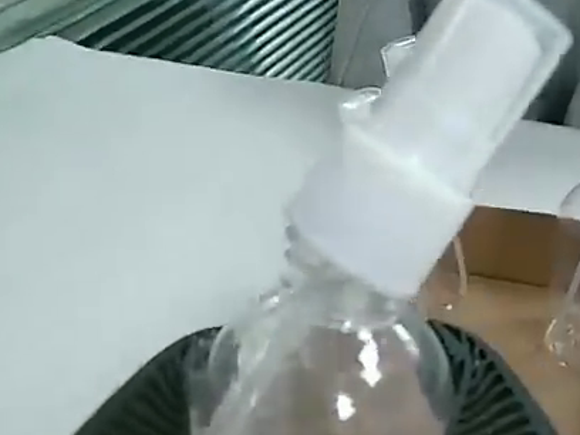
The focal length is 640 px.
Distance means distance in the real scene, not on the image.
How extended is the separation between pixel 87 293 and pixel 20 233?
4.28 inches

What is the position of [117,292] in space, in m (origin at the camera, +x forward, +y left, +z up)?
(0.463, 0.122, -0.053)

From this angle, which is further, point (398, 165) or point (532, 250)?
point (532, 250)

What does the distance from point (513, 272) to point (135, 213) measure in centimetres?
30.5

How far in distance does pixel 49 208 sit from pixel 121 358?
0.202m

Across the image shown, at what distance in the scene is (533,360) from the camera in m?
0.346

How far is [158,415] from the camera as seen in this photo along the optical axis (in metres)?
0.103

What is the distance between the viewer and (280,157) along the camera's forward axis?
0.569 m

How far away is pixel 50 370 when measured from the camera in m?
0.412

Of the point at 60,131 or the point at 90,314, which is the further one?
the point at 60,131

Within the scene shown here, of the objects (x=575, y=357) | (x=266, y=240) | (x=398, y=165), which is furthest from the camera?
(x=266, y=240)

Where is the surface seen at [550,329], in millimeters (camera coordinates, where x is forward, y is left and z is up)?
(353, -148, -63)

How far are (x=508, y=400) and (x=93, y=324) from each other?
15.10 inches

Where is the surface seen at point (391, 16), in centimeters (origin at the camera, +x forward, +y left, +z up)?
(57.1, -9.1, 17.9)

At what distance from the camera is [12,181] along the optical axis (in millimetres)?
605

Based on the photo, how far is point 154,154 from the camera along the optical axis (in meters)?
0.608

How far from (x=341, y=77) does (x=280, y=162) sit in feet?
0.439

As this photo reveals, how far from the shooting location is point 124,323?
1.435 ft

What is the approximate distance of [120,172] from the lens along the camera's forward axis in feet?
1.936

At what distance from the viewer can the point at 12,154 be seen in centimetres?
64.4

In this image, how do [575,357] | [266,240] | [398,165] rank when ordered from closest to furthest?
1. [398,165]
2. [575,357]
3. [266,240]

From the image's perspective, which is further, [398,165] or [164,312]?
[164,312]

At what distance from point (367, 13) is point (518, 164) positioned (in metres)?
0.195
